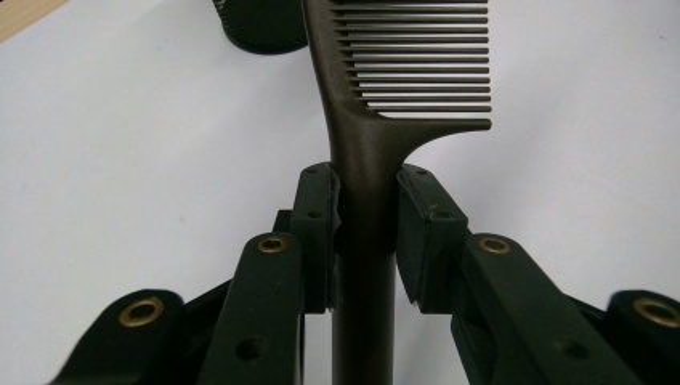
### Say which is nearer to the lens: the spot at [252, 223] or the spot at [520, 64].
The spot at [252, 223]

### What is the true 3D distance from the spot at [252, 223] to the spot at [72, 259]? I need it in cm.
Around 9.4 cm

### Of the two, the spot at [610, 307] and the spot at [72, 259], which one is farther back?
The spot at [72, 259]

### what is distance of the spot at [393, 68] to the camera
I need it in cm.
Around 9.6 cm

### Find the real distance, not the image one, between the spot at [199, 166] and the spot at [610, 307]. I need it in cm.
Around 19.0 cm

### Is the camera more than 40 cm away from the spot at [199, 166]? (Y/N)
N

